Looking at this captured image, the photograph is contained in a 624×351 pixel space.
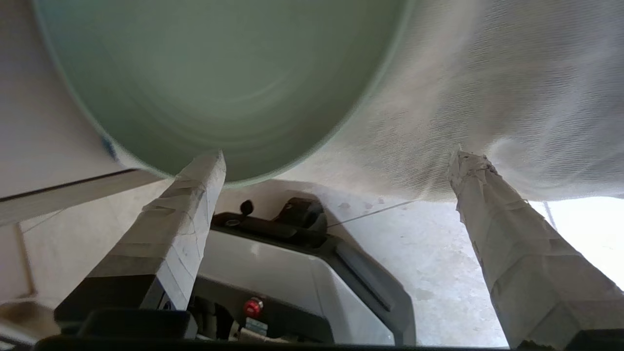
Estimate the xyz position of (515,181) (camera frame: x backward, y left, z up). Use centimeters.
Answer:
(-12.5, -8.1, -0.1)

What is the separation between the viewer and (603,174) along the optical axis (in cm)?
10.9

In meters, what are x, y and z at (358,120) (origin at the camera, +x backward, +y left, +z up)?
(-0.131, -0.019, 0.024)

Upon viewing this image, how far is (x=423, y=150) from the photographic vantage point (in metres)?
0.130

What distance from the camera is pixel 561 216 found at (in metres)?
0.513

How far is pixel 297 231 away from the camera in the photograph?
1.634ft

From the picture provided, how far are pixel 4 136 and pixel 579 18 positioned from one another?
0.276 meters

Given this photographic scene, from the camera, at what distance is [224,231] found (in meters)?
0.499

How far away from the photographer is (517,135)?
11.5cm

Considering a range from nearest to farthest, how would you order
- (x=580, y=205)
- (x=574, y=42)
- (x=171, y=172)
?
(x=574, y=42)
(x=171, y=172)
(x=580, y=205)

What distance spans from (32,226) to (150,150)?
151.8 cm

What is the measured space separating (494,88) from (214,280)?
0.526m

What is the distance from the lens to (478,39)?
0.108 meters

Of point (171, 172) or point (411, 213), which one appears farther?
point (411, 213)

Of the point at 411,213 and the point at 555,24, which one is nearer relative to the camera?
the point at 555,24

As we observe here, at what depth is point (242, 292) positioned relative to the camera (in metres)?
0.512

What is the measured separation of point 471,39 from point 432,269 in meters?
0.591

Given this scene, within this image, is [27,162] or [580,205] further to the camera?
[580,205]

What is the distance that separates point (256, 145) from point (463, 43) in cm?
10.0

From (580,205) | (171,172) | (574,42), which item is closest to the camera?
(574,42)

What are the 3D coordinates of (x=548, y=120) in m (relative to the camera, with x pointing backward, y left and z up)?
(-0.109, -0.083, 0.020)

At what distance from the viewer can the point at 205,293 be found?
21.74 inches

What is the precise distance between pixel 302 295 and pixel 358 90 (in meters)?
0.396
